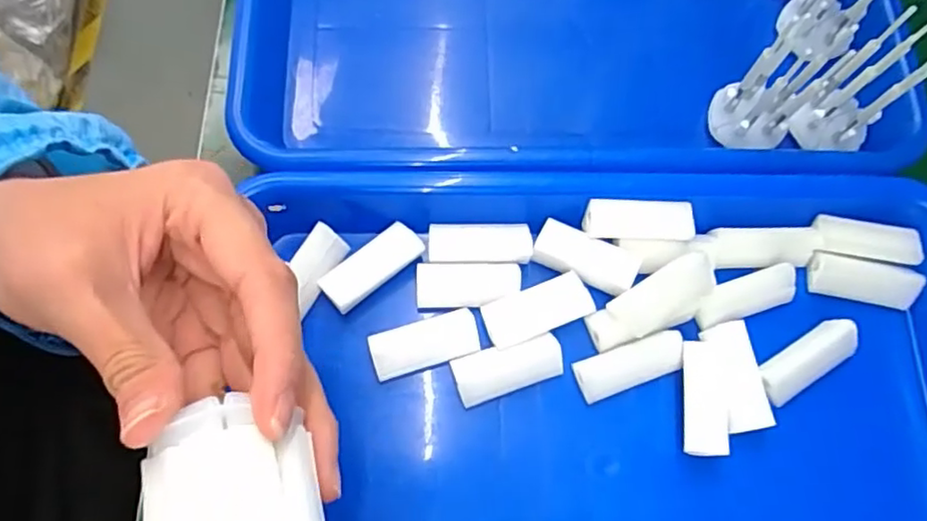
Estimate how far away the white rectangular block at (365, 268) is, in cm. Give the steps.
Endpoints: (327, 300), (416, 233)
Actual size ~ 4.9 cm
Size in pixels = sqrt((416 - 327)**2 + (300 - 233)**2) = 111 px
Focal length ~ 630 px
Distance from the camera = focal length * actual size / size in pixels = 630 * 4.9 / 111 = 27.8 cm
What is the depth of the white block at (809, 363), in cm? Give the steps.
Endpoints: (764, 389), (856, 326)
Actual size ~ 4.8 cm
Size in pixels = sqrt((856 - 764)**2 + (389 - 326)**2) = 112 px
Distance from the camera = focal length * actual size / size in pixels = 630 * 4.8 / 112 = 27.0 cm
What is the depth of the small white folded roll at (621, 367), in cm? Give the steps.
Endpoints: (577, 386), (683, 344)
Actual size ~ 4.8 cm
Size in pixels = sqrt((683 - 577)**2 + (386 - 344)**2) = 114 px
Distance from the camera = focal length * actual size / size in pixels = 630 * 4.8 / 114 = 26.5 cm
